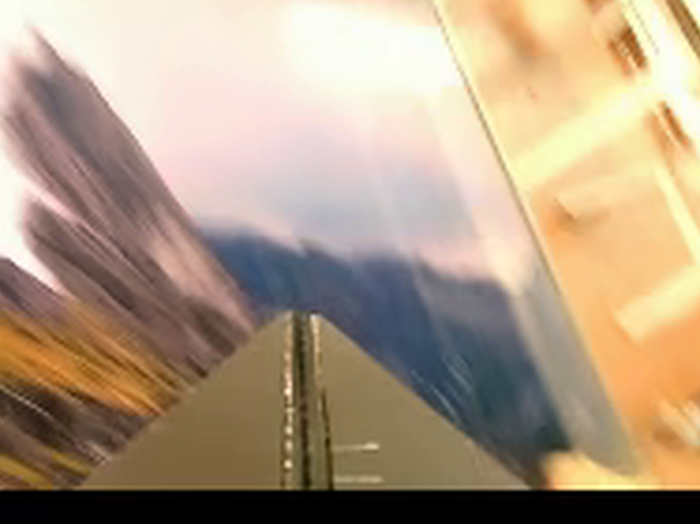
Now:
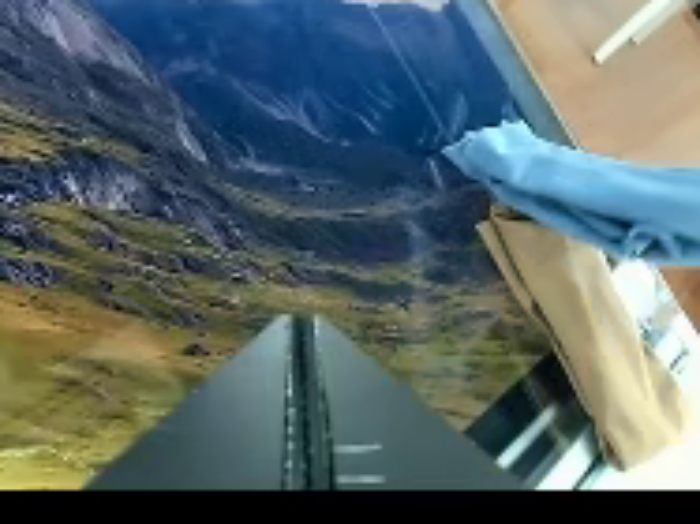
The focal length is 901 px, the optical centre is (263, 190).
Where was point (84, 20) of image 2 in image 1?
[197, 256]
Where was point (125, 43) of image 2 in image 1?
[231, 284]
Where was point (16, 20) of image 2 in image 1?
[138, 252]
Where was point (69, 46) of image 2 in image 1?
[181, 284]
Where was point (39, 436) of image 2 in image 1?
out of view
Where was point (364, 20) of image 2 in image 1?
[451, 291]
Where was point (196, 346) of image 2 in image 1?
out of view
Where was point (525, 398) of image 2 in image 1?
out of view
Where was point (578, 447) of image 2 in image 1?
out of view
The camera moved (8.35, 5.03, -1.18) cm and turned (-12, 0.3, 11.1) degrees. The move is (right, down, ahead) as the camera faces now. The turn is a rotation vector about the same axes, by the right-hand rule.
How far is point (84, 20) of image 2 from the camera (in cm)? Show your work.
Same point in image 1: (197, 256)
Lens distortion: small
With the camera's turn undone = (197, 256) rotated by (12, -0.3, -11.1) degrees = (188, 80)
Parallax in x = 188 - 84 = 104 px
Pixels from centre = 188 - 263 = -75 px
Depth = (focal length × move right - pixels from centre × move ahead) / parallax = (901 × 8.35 - (-75) × (-1.18)) / 104 = (7523.35 - 88.5) / 104 = 7434.85 / 104 = 71.5 cm
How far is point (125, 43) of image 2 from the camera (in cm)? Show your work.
Same point in image 1: (231, 284)
Lens distortion: small
With the camera's turn undone = (231, 284) rotated by (12, -0.3, -11.1) degrees = (227, 101)
Parallax in x = 227 - 125 = 102 px
Pixels from centre = 227 - 263 = -36 px
Depth = (focal length × move right - pixels from centre × move ahead) / parallax = (901 × 8.35 - (-36) × (-1.18)) / 102 = (7523.35 - 42.48) / 102 = 7480.87 / 102 = 73.3 cm
